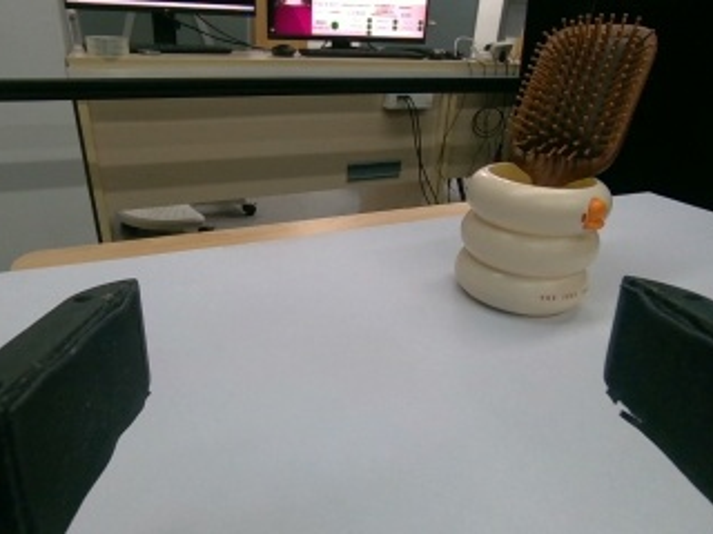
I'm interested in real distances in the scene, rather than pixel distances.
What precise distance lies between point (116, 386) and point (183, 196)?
4.865 feet

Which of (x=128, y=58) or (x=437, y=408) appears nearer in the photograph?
(x=437, y=408)

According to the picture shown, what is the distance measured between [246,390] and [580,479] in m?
0.179

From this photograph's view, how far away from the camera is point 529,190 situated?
0.340m

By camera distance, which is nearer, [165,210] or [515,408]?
[515,408]

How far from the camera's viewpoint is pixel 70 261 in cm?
45.5

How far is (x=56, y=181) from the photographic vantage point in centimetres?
122.9

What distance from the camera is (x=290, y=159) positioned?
1560mm

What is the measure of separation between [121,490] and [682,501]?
0.257 metres

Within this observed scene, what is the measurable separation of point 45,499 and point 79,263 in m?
0.456

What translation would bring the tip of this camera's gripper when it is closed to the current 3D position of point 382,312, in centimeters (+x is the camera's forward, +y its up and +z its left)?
(25.6, -2.7, -1.7)

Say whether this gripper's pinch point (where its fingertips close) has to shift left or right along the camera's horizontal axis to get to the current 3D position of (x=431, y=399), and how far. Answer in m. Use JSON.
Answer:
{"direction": "right", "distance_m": 0.041}

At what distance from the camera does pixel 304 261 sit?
1.457ft

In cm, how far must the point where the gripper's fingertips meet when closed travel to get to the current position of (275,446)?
16.0

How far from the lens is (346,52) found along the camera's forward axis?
1660 millimetres

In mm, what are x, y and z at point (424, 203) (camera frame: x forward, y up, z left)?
(1846, 239, -252)

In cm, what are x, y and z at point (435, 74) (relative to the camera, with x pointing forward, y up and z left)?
(148.8, 58.7, -23.8)

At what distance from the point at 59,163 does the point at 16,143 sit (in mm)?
103

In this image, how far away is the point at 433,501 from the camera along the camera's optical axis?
0.220 metres

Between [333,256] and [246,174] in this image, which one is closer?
[333,256]

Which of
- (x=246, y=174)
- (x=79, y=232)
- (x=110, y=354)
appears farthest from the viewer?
(x=246, y=174)

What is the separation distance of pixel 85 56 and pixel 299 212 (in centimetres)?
116.5

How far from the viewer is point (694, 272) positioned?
0.468 metres

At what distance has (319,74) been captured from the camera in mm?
1421

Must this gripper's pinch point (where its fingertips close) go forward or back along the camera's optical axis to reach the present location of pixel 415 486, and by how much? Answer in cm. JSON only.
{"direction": "forward", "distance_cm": 11.4}

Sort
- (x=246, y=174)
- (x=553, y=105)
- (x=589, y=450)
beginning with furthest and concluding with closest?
1. (x=246, y=174)
2. (x=553, y=105)
3. (x=589, y=450)

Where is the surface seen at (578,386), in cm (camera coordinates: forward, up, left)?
(30.4, -7.3, -13.5)
